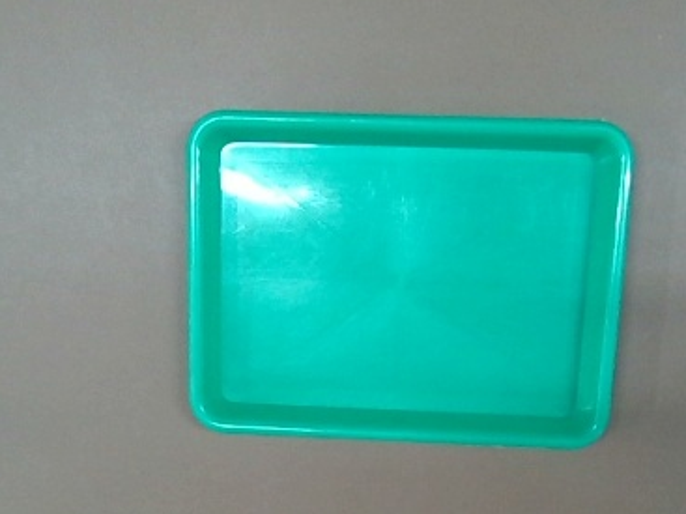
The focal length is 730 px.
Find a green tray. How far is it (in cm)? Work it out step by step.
Location: (408, 277)
Opposite edges: (190, 274), (621, 285)
Size in pixels = sqrt((621 - 190)^2 + (285 - 274)^2) = 431 px
Actual size ≈ 33.6 cm
Depth = focal length * actual size / size in pixels = 730 * 33.6 / 431 = 56.9 cm
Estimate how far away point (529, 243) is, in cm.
57.5
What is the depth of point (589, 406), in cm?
58.0
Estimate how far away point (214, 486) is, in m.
0.626
